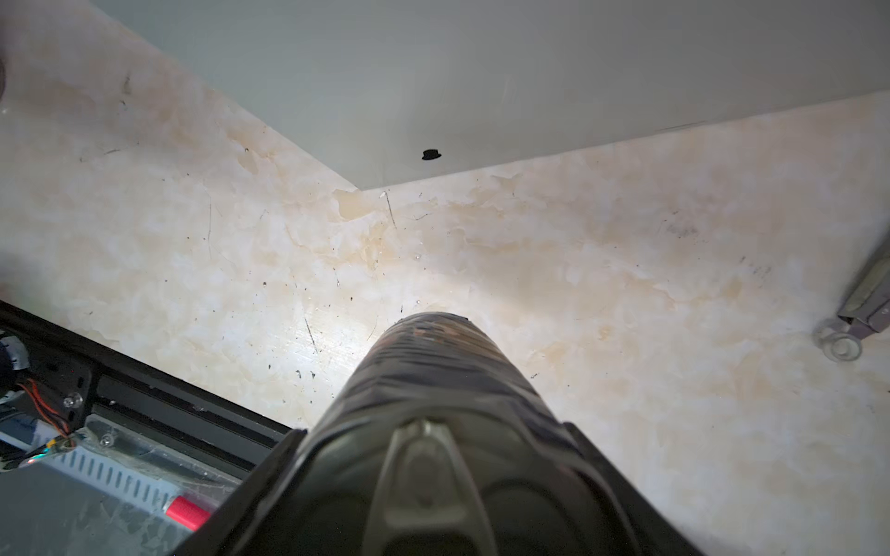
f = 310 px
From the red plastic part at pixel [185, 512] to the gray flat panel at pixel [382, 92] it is 40.6 cm.
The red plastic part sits 30.4 cm from the camera.
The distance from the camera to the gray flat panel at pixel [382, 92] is 13.6 cm.
